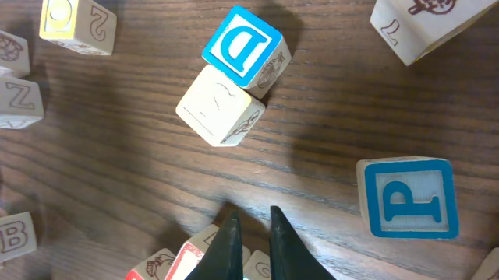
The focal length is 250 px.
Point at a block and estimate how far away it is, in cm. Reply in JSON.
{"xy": [246, 50], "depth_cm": 11.7}
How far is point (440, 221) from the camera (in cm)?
9.2
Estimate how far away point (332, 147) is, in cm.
13.3
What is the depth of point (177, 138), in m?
0.16
